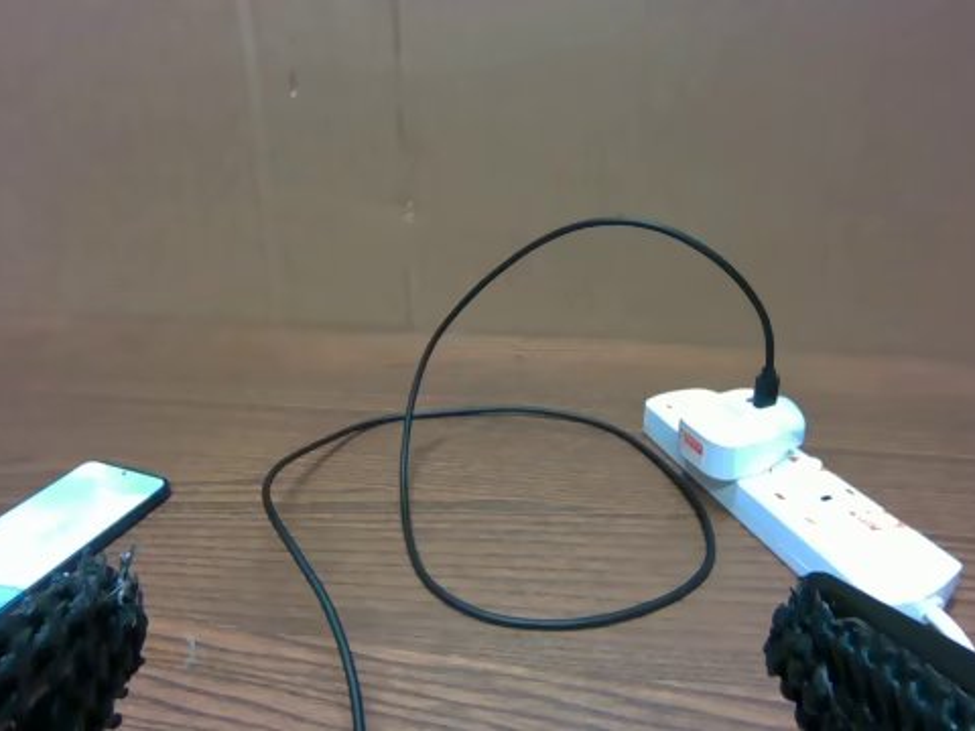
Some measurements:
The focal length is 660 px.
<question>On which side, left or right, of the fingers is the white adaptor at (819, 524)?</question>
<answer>right</answer>
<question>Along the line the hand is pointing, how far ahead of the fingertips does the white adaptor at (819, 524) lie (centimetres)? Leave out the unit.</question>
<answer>20.6</answer>
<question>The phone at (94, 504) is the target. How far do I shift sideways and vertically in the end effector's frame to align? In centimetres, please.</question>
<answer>23.3 left, 17.4 down</answer>
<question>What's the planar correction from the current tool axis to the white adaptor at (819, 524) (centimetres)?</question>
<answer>18.0 right, 14.8 down</answer>
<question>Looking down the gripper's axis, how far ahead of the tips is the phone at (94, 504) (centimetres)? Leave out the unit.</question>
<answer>25.5</answer>
